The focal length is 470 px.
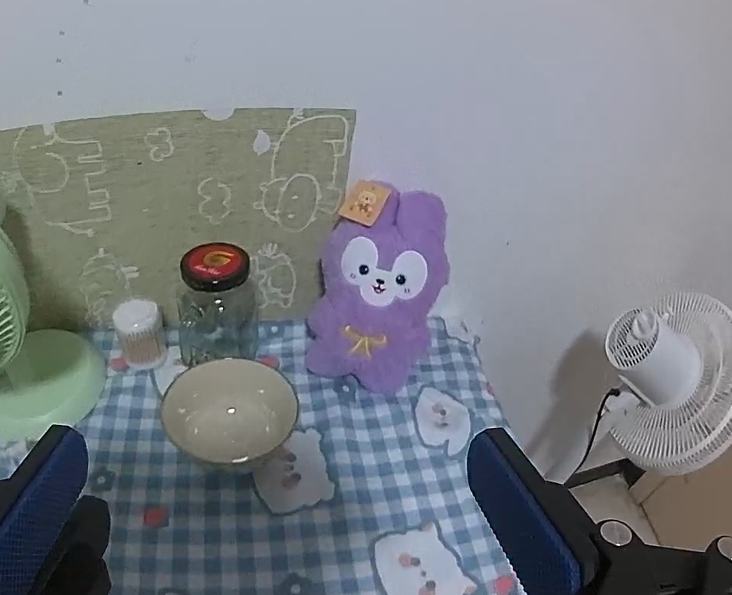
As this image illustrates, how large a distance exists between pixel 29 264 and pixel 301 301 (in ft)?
1.130

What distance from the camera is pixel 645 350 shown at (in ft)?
1.816

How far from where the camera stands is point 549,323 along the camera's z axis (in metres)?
0.731

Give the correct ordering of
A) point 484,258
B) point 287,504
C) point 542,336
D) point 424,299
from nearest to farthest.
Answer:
point 287,504
point 424,299
point 484,258
point 542,336

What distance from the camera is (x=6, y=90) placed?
335 mm

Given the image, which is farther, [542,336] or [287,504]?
[542,336]

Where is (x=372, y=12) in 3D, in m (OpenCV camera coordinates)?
(0.018, -0.272, 0.397)

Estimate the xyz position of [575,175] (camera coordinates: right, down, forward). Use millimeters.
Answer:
(282, -157, 567)

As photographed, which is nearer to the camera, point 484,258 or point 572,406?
point 484,258

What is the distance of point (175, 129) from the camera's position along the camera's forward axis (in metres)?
0.419

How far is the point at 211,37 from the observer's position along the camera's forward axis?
374mm

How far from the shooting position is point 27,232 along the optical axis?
17.08 inches

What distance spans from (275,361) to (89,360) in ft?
0.725

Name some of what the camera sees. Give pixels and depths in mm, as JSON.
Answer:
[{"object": "blue checked table", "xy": [334, 554], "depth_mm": 370}, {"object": "cream bowl", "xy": [228, 414], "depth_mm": 437}, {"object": "white fan", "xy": [671, 378], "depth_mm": 567}]

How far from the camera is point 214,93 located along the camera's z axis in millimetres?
409

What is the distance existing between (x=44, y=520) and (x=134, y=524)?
0.351m

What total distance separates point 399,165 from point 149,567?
0.470m

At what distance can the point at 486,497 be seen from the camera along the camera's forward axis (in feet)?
0.344
